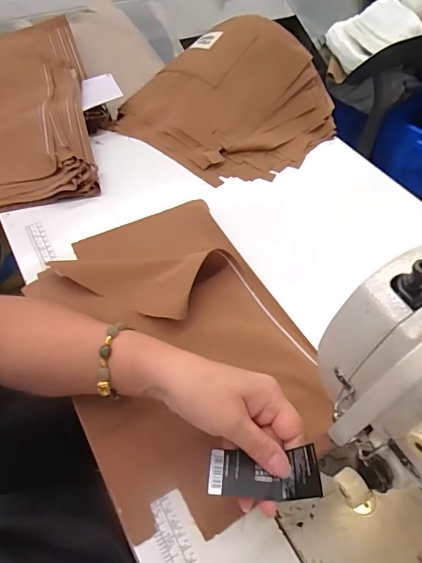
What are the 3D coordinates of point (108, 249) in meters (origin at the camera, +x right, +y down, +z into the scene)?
(-0.126, -0.040, 0.483)

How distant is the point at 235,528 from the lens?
0.325m

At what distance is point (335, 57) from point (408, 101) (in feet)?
1.584

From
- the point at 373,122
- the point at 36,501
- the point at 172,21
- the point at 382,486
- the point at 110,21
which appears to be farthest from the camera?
the point at 373,122

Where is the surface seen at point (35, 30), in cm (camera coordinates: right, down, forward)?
(-34.3, -48.9, 76.4)

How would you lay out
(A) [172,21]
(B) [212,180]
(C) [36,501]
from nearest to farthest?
1. (C) [36,501]
2. (B) [212,180]
3. (A) [172,21]

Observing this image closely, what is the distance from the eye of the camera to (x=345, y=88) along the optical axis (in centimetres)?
132.1

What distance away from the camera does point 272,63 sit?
2.029ft

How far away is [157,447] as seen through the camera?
0.365 meters

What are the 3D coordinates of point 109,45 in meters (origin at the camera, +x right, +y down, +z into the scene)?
(-0.219, -0.508, 0.845)

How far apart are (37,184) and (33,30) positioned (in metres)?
0.433

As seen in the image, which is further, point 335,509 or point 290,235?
point 290,235

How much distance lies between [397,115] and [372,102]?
0.093 meters

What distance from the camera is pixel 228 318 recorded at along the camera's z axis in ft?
1.421

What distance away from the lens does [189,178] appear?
591 millimetres

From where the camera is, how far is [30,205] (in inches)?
21.14

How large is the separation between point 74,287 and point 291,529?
0.329m

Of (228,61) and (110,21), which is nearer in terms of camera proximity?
(228,61)

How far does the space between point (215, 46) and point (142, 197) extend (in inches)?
11.40

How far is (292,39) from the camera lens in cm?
61.6

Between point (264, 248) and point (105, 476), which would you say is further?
point (264, 248)

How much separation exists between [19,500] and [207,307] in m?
0.314

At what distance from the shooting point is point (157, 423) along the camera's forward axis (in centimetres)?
37.7
